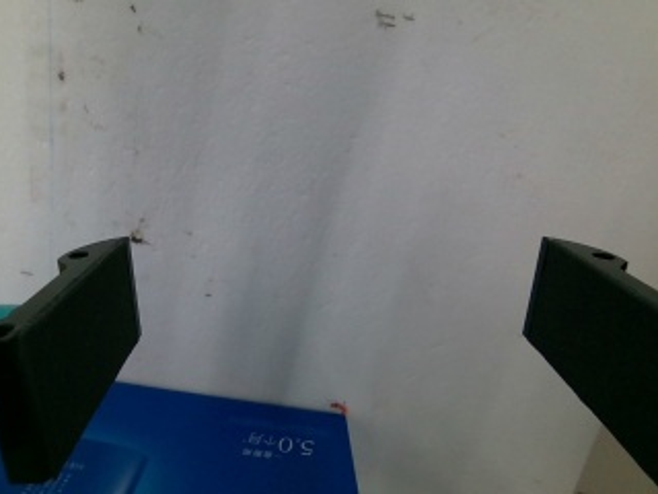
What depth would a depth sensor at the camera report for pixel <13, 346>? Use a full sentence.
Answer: The z-distance from the camera to pixel <13, 346> is 0.059 m.
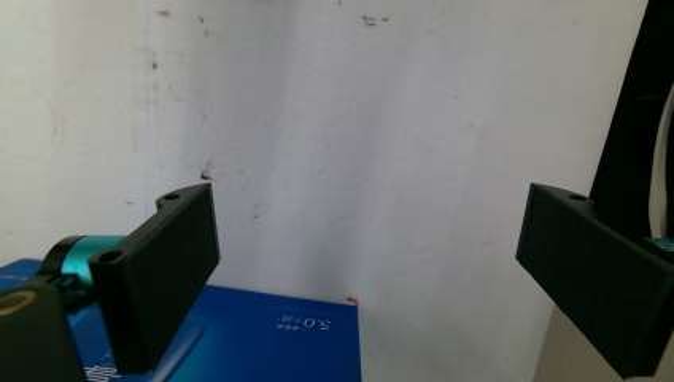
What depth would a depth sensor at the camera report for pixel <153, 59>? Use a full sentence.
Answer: The z-distance from the camera to pixel <153, 59> is 0.215 m.
